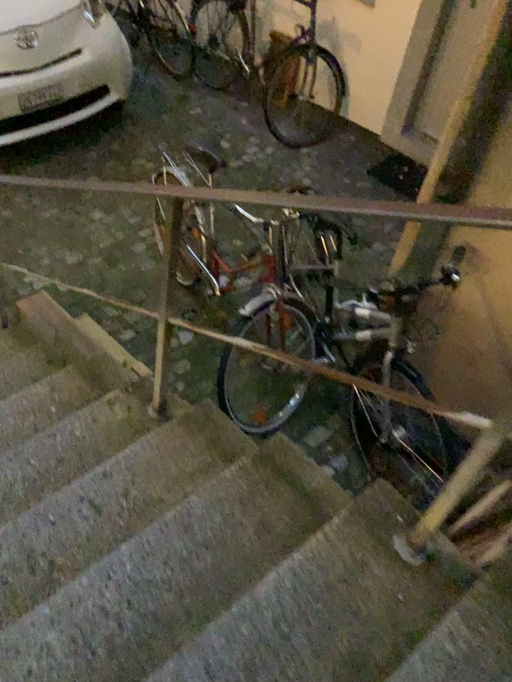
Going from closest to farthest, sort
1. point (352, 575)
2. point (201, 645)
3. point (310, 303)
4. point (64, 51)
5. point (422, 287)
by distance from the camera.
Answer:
point (201, 645)
point (352, 575)
point (422, 287)
point (310, 303)
point (64, 51)

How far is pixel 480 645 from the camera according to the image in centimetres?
123

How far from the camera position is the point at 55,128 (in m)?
4.40

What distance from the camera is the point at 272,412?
3149mm

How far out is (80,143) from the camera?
4671 mm

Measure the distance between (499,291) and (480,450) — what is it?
1536 millimetres

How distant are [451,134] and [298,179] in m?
2.45

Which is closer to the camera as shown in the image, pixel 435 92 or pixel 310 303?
pixel 310 303

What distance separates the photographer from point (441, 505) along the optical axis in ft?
4.52

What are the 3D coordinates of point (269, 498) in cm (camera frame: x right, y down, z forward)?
(3, 41, 176)

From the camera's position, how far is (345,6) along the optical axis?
4.68 meters

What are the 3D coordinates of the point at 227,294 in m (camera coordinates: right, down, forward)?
(-0.16, -0.26, 3.72)

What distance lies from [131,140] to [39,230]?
1098 millimetres

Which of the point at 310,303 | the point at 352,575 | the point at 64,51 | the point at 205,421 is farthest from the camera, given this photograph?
the point at 64,51

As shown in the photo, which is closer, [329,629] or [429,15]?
[329,629]

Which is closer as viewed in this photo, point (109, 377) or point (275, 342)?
point (109, 377)

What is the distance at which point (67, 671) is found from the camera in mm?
1420

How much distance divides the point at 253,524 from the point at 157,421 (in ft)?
2.15

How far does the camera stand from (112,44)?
15.0 ft

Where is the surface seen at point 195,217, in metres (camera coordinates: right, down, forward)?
(-0.33, -0.68, 3.70)

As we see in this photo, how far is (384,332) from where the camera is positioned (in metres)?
3.11

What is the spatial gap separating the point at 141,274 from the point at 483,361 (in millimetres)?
2005

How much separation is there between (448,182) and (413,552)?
1.54 metres
